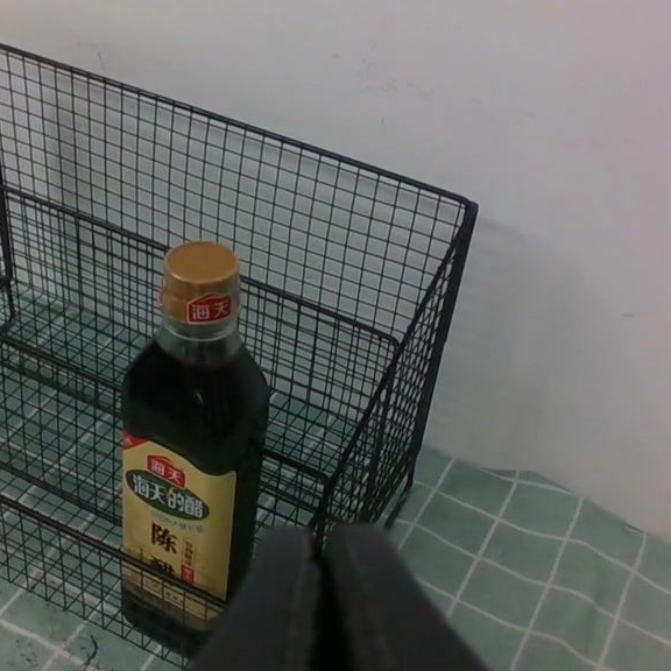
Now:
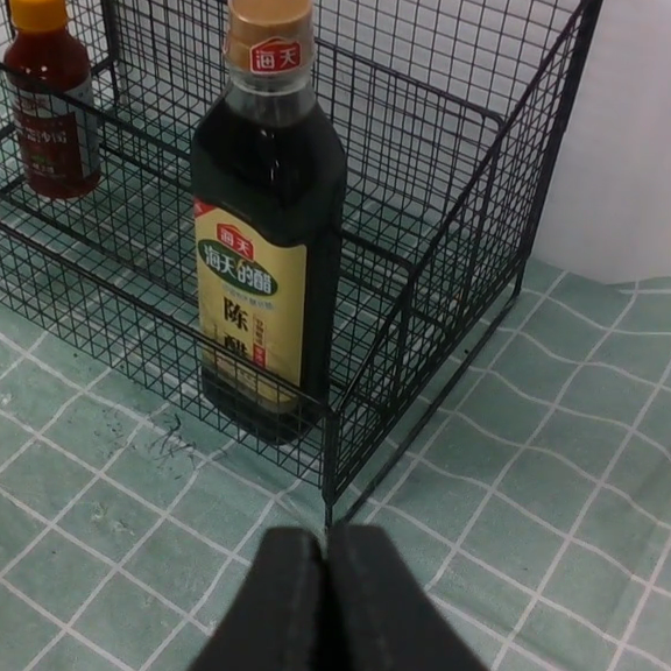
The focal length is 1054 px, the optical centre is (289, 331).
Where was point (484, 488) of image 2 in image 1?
out of view
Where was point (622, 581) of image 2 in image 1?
out of view
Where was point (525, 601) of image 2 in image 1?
out of view
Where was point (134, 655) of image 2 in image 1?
out of view
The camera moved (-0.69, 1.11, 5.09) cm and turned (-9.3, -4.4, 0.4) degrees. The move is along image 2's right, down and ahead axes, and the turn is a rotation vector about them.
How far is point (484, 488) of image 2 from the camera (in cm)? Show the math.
Match in image 1: out of view, so can't triangulate
Depth ≈ 60.1 cm
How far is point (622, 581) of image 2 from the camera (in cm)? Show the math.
Match in image 1: out of view, so can't triangulate
Depth ≈ 56.2 cm
